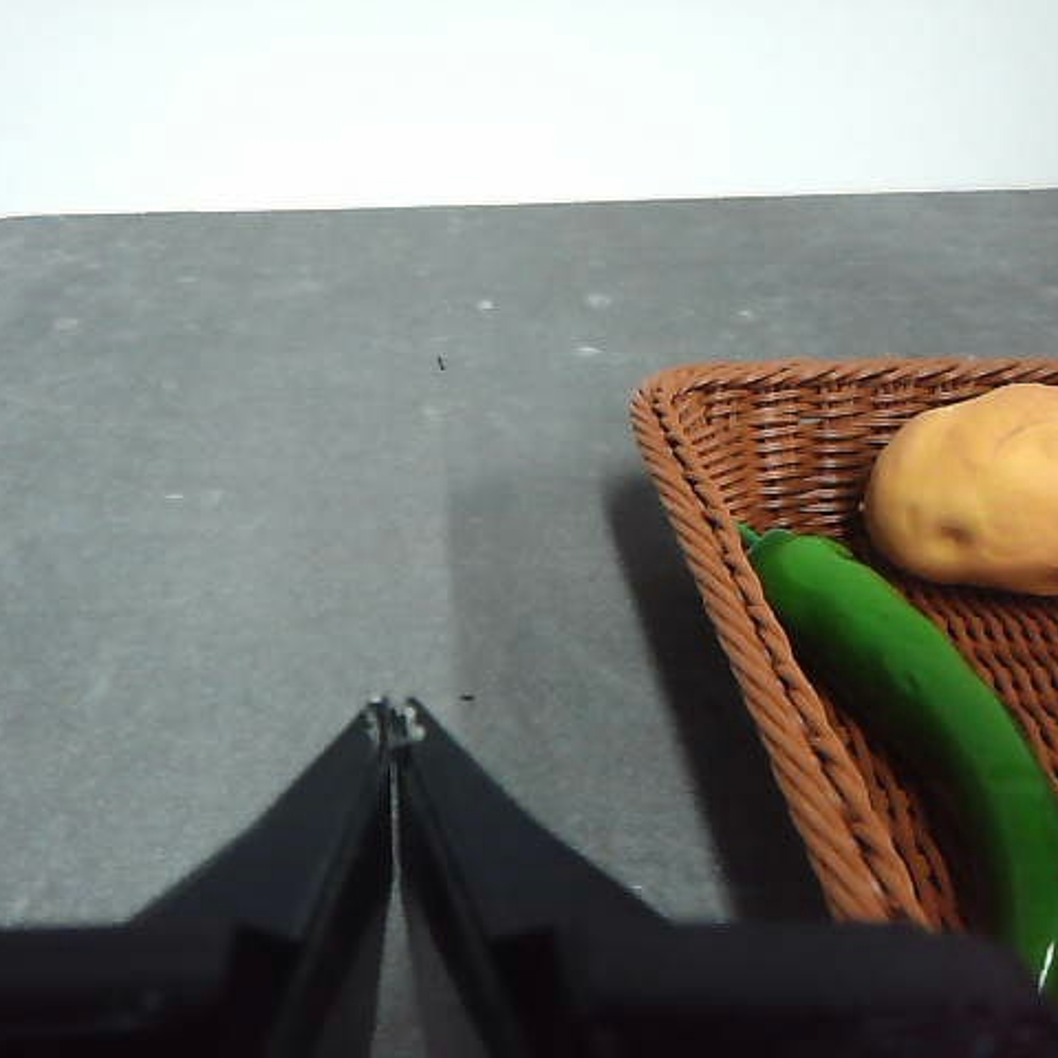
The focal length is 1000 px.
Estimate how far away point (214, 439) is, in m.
0.451
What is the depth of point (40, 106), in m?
0.702
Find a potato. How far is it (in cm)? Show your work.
Position in the image: (992, 488)
Opposite edges: (972, 400), (972, 583)
Size in pixels = 583 - 400 = 183 px
Real size: about 5.6 cm
Distance from the camera = focal length * real size / size in pixels = 1000 * 5.6 / 183 = 30.6 cm
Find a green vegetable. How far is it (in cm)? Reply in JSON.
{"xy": [929, 706], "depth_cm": 24.3}
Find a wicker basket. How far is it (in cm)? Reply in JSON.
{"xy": [708, 532], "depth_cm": 26.9}
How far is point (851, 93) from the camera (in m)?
0.721
